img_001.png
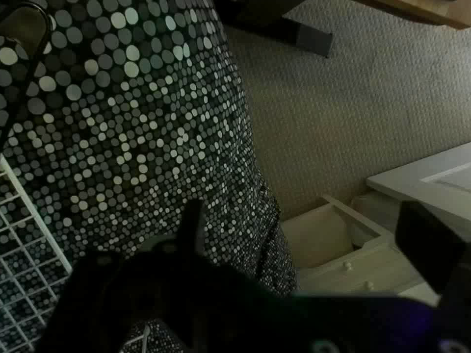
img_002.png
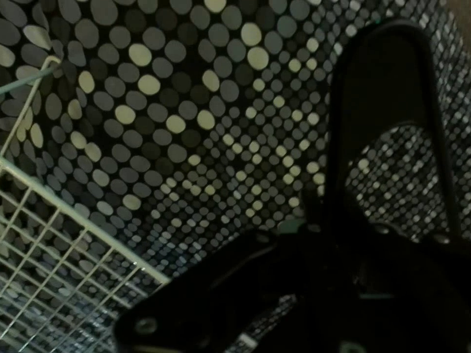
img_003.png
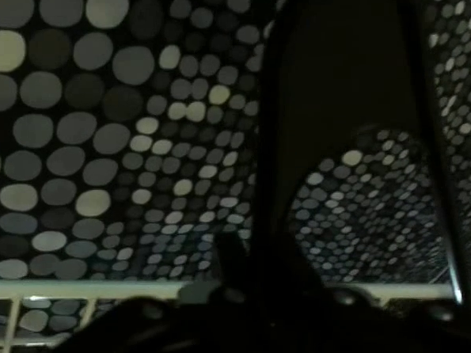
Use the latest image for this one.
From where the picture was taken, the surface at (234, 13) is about 32.3 centimetres away.
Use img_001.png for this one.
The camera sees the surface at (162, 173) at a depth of 57.5 centimetres.
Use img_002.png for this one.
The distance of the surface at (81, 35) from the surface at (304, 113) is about 24.8 centimetres.
